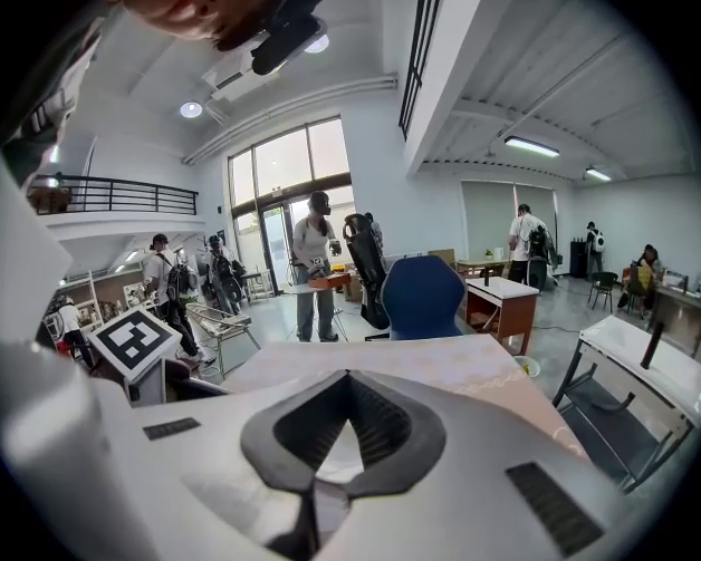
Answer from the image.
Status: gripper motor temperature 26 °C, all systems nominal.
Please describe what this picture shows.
The picture is a wide-angle view past a gripper of a bright, high-ceilinged room with tables, chairs and several people, some of whom are wearing backpacks.
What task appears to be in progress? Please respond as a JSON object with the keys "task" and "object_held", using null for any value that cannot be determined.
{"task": null, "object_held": null}
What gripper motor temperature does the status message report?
The reported gripper motor temperature is 26 °C.
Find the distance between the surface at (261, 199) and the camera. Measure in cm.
about 381 centimeters
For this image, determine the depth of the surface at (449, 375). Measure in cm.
about 26 centimeters
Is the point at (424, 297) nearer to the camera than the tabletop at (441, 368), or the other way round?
the tabletop
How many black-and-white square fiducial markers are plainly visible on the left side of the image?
One marker
